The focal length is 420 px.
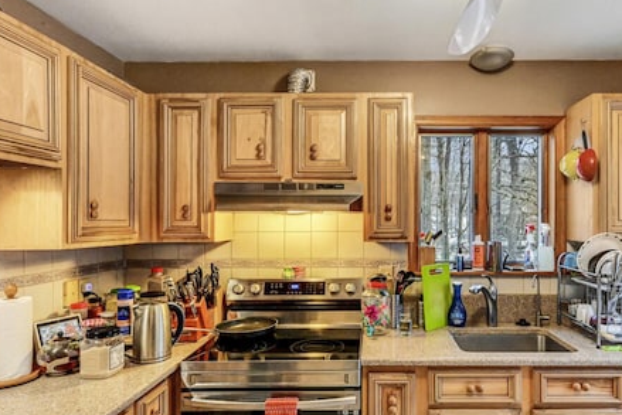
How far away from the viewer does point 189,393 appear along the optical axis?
6.11ft

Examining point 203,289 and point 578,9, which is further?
point 203,289

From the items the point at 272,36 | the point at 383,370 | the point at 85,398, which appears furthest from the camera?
the point at 272,36

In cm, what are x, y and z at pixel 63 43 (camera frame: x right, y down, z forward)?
(-119, -79, 230)

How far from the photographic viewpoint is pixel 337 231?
2564mm

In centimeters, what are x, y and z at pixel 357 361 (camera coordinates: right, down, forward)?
(21, 69, 182)

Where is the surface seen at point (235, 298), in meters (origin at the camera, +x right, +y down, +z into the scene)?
(-0.43, 0.54, 2.54)

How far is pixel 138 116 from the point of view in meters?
2.34

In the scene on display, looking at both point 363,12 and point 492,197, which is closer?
point 363,12

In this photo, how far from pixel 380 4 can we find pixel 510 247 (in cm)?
161

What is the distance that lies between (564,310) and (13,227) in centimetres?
273

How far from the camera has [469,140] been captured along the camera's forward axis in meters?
2.57

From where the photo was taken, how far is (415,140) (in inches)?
98.1

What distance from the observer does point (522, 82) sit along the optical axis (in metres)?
2.43

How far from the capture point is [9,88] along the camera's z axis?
1542 mm

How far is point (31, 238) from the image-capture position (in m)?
1.81

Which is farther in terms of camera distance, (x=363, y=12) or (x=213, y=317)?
(x=213, y=317)

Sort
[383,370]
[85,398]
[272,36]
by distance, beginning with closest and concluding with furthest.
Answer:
[85,398]
[383,370]
[272,36]

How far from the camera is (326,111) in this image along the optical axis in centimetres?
232

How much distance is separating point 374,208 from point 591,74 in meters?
1.55

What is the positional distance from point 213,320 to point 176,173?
32.9 inches

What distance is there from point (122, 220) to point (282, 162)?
83 cm

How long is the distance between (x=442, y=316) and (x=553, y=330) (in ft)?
2.03
